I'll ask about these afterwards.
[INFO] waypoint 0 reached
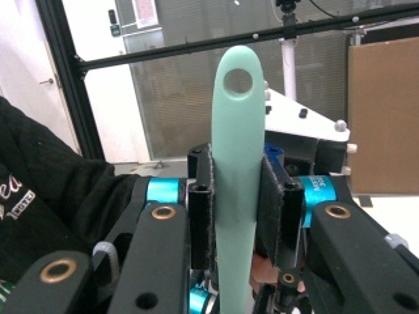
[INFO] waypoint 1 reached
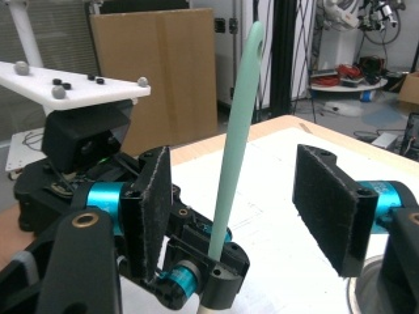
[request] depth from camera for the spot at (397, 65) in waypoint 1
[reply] 295 centimetres
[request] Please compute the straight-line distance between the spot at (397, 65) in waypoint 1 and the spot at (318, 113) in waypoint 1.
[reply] 124 centimetres
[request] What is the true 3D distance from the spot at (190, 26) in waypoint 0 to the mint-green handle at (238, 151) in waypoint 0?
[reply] 247 centimetres
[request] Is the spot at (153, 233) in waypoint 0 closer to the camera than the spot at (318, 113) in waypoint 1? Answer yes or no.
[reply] yes
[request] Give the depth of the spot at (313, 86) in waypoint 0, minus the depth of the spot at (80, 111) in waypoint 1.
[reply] 207 centimetres
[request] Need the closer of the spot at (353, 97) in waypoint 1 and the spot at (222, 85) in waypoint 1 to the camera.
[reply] the spot at (222, 85) in waypoint 1
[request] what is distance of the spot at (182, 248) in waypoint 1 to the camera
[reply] 15 centimetres
